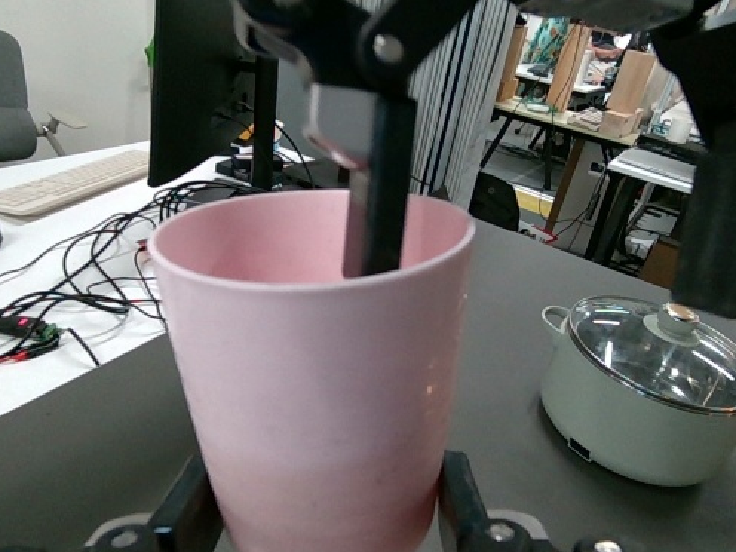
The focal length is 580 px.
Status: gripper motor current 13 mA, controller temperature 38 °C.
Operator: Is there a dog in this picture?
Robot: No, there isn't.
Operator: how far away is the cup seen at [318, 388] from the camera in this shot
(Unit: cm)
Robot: approx. 9.6 centimeters
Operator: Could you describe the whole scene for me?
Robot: A pink cup stands in the foreground with black gripper parts around it and one finger reaching inside, above a dark grey tabletop. To the right is a pale green pot with a clear lid, and to the left are a monitor, a keyboard and a tangle of black cables on a white desk. Behind them is a cluttered workspace with more tables and equipment.
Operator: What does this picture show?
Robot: It shows a robot gripper at a pink cup in a busy workspace, with a lidded pot and a computer desk nearby.
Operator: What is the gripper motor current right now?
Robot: The gripper motor current is 13 mA.
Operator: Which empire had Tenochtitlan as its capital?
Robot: The Aztec Empire.
